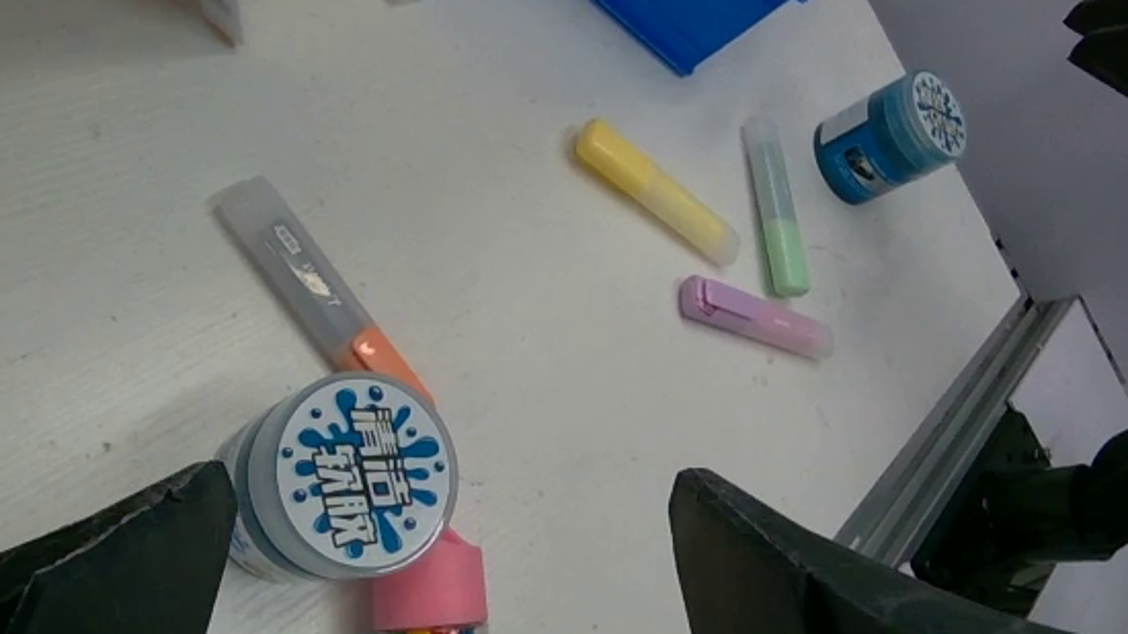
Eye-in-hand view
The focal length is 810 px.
If someone looked at this image through the back of the sheet, on which side of the round jar @ [343, 472] would they see the blue-lidded jar @ [899, 134], left or right?

Left.

Does the round jar @ [343, 472] sit sideways between the white label @ [841, 124] and the image's right edge?

No.

Suppose the white label @ [841, 124] were placed in the round jar @ [343, 472]'s spot. Would it appear larger in the camera image than it does now?

Yes.

